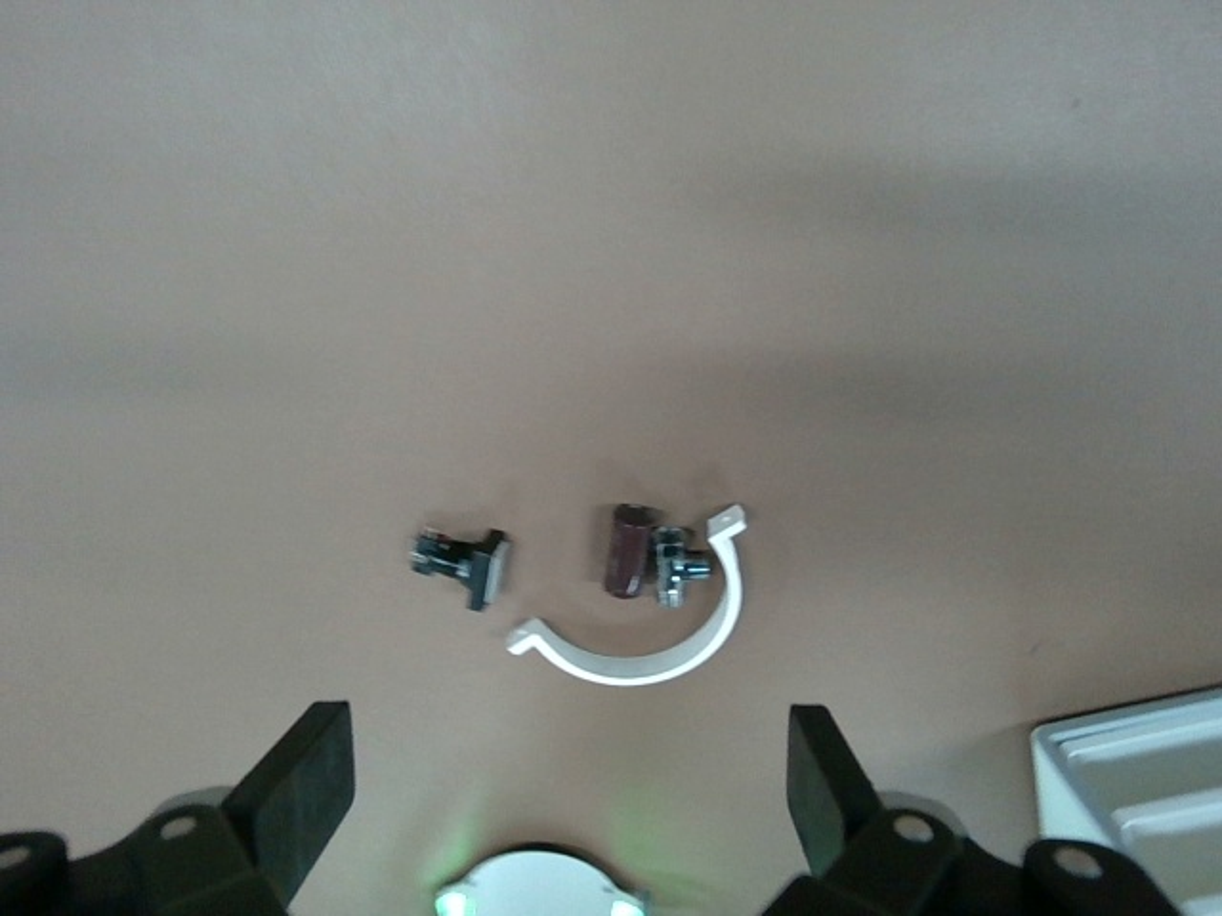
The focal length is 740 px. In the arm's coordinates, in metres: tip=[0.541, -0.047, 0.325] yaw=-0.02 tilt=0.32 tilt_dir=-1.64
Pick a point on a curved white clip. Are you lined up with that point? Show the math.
Curved white clip: pixel (604, 668)
Going straight down, the gripper lands at: (607, 355)
Gap right in the image ≈ -0.007 m
Gap up in the image ≈ -0.243 m
Image right, in the arm's axes = (cos(yaw), sin(yaw)) = (cos(-0.02), sin(-0.02)) = (1.000, -0.020)
Image up, in the arm's axes = (-sin(yaw), cos(yaw)) = (0.020, 1.000)
Move = gap right × image right + gap up × image up = -0.007 × (1.000, -0.020) + (-0.243) × (0.020, 1.000) = (-0.012, -0.243) m
New position = tip + move = (0.541, -0.047) + (-0.012, -0.243) = (0.529, -0.290) m
Length of the move = √((-0.012)² + (-0.243)²) = 0.243 m
Lined up (within 0.02 m)? 0.243 ≥ 0.02, so no
